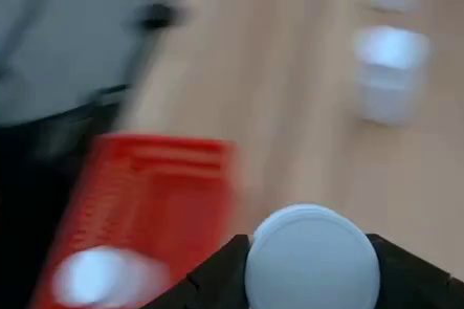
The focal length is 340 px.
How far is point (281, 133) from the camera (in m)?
0.314
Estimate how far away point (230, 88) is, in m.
0.346
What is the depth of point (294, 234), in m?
0.086
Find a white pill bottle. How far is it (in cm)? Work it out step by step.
Pixel: (313, 274)
Edge pixels: (247, 260), (378, 293)
Span in pixels = √((378 − 247)² + (293 − 260)²) = 135 px
True span ≈ 3.5 cm
Distance = focal length × true span ÷ span in pixels = 340 × 3.5 ÷ 135 = 8.8 cm
